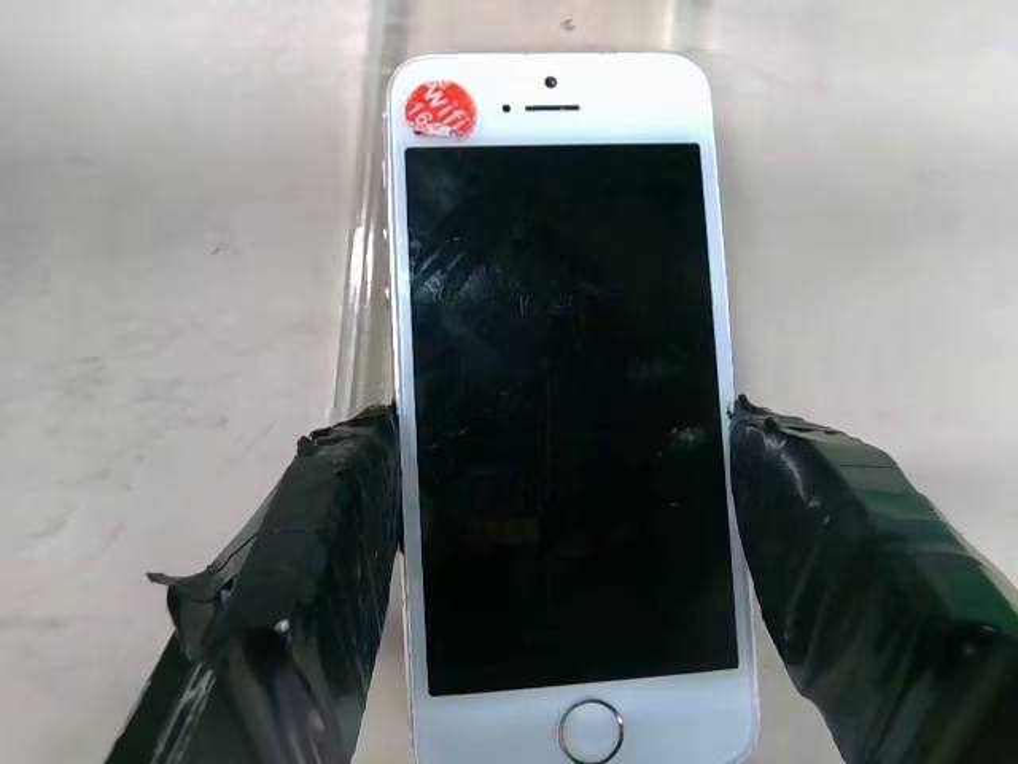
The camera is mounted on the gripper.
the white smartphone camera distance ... 9.8cm.
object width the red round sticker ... 1.1cm.
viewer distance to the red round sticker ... 10.1cm.
